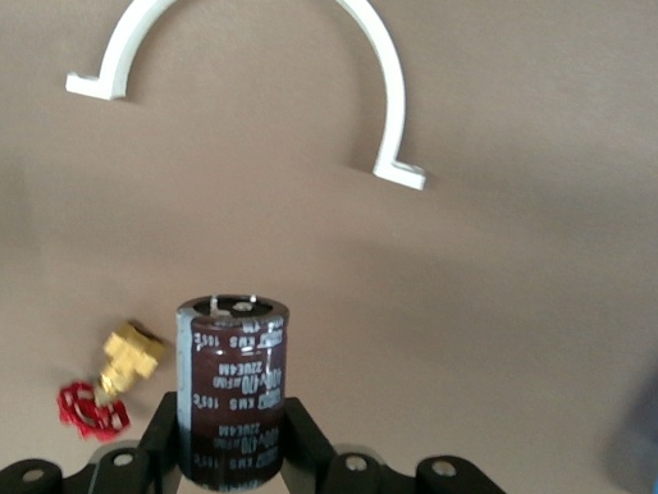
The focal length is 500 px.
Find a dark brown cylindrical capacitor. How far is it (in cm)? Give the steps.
Pixel: (231, 346)
Edge pixels: (232, 296), (232, 490)
Apparent size = 490 − 296 = 194 px
True size ≈ 5.0 cm
Distance from the camera = focal length × true size / apparent size = 500 × 5.0 / 194 = 12.9 cm
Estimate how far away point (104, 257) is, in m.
0.324
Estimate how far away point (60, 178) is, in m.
0.308
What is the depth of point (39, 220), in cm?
32.0
